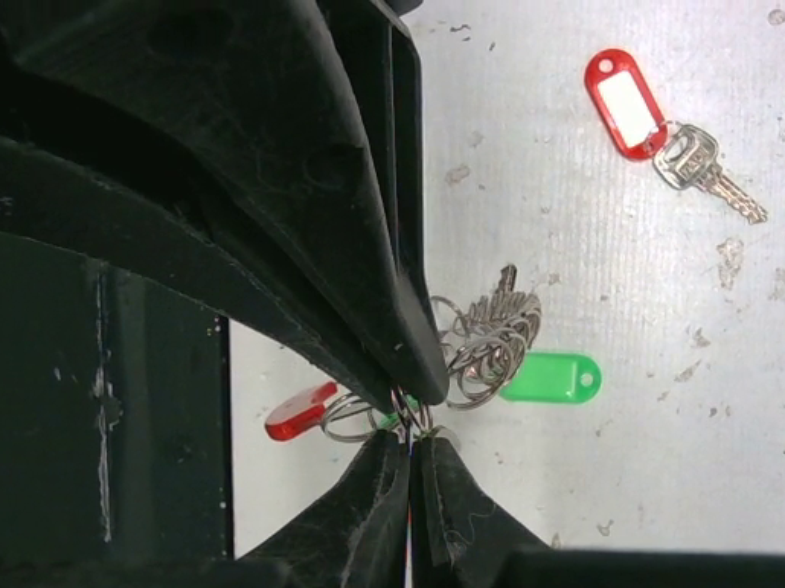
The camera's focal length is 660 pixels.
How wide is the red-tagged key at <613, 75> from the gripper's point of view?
22mm

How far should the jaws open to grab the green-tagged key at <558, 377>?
23mm

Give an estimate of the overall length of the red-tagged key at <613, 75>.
50mm

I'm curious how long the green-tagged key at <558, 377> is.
39mm

